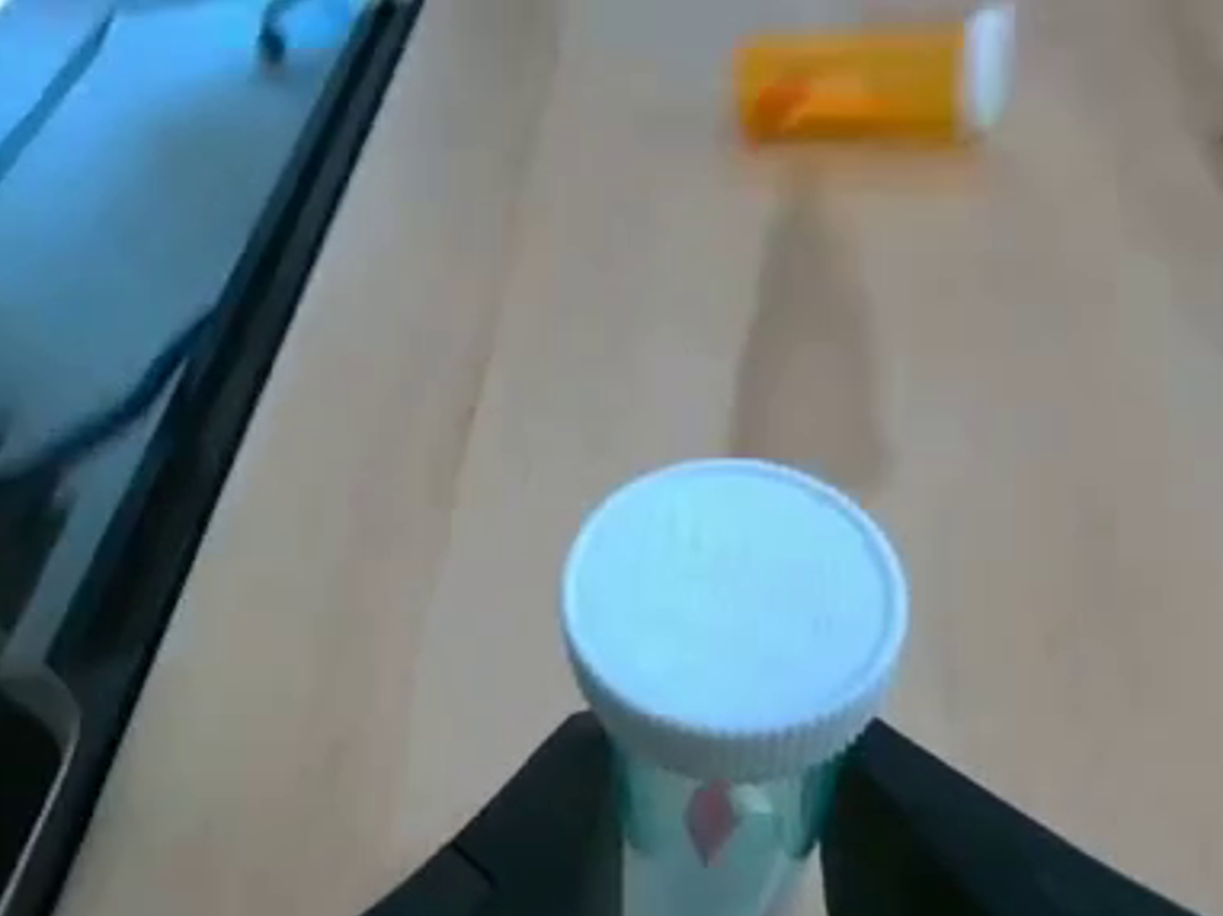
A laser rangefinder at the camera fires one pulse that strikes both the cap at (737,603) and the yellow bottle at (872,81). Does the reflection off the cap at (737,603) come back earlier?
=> yes
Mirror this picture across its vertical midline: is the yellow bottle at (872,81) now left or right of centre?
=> left
